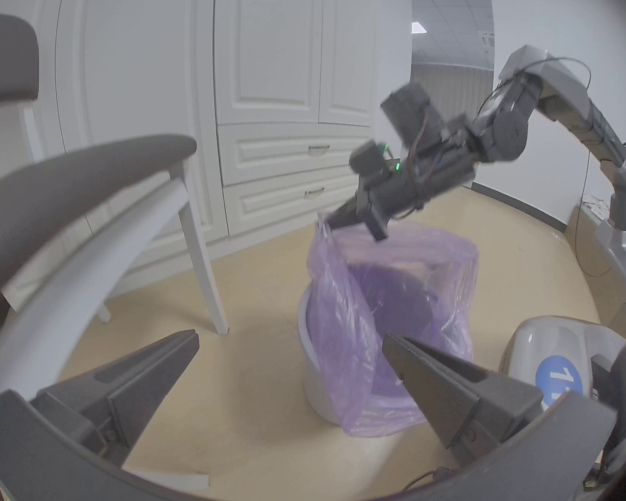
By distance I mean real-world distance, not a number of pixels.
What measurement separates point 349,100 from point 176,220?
825 millimetres

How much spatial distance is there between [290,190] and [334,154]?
260 millimetres

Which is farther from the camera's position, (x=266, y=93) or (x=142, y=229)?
(x=266, y=93)

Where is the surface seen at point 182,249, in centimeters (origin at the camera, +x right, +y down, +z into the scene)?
(-41.3, 0.2, 57.1)

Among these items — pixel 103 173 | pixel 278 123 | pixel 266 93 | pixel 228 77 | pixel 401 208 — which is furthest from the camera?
pixel 278 123

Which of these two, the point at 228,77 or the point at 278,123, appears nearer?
the point at 228,77

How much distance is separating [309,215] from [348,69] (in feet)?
2.170

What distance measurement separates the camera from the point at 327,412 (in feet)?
1.008

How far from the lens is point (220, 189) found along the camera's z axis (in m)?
0.569

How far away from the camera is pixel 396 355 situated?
0.283 ft

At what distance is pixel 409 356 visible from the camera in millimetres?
76

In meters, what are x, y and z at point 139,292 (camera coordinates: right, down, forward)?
(-0.545, 0.147, 0.509)

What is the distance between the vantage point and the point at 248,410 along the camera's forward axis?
12.93 inches

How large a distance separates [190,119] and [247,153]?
7.96 inches

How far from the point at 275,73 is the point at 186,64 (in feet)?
0.903

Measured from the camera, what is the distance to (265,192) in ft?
2.263

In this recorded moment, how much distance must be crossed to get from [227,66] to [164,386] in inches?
25.96

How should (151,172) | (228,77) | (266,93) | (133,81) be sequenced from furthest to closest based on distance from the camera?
(266,93) > (228,77) > (133,81) > (151,172)

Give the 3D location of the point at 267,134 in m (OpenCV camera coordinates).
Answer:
(-0.138, -0.369, 0.578)

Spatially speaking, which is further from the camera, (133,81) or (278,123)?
(278,123)

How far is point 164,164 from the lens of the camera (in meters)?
0.156

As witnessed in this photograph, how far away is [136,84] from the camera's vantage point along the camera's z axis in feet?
0.886

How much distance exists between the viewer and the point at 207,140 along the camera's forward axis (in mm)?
467
